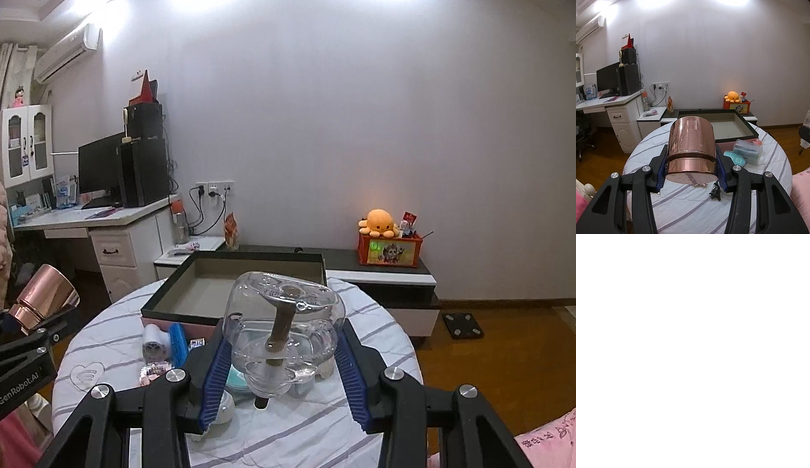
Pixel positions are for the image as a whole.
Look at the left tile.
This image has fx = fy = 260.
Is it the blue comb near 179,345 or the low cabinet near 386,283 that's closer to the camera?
the blue comb

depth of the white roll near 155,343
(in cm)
29.4 cm

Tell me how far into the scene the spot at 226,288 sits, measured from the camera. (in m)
0.508 m

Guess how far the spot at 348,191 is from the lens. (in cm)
144.0 cm

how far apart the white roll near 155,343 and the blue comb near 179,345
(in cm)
3.3 cm

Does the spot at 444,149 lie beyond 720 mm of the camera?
yes

